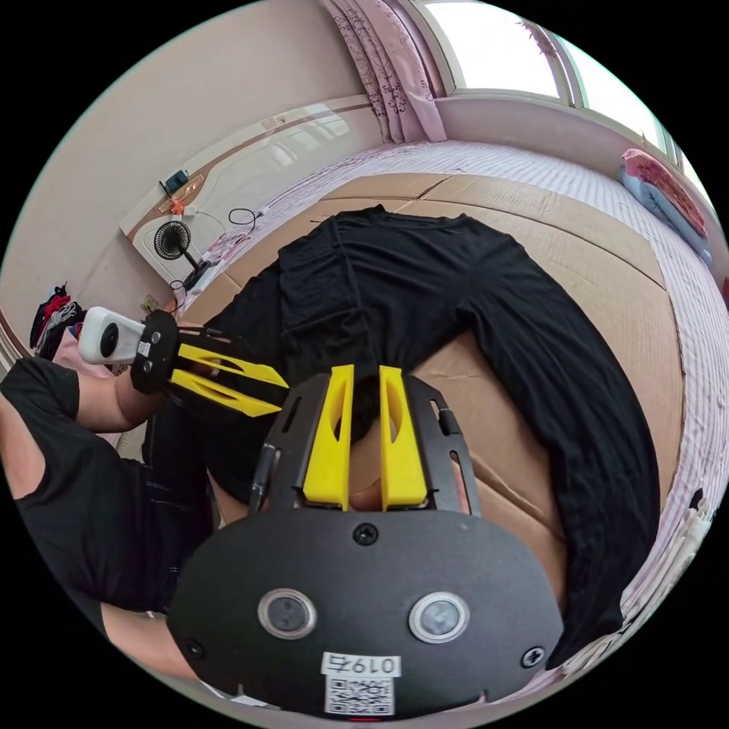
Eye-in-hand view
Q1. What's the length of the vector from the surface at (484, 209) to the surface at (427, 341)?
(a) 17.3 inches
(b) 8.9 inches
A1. a

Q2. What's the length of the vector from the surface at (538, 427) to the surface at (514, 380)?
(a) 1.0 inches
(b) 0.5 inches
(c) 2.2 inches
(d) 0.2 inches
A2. c

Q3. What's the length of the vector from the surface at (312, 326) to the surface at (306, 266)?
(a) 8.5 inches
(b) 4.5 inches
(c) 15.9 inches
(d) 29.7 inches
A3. a

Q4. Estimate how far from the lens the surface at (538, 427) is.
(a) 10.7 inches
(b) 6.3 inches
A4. b

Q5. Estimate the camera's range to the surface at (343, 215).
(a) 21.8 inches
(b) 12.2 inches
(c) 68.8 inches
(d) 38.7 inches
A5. a

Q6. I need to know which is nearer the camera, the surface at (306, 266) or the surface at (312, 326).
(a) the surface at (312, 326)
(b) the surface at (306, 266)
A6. a

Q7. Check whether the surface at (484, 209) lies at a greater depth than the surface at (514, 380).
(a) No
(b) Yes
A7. b

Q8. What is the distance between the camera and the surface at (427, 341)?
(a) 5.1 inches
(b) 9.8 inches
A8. b

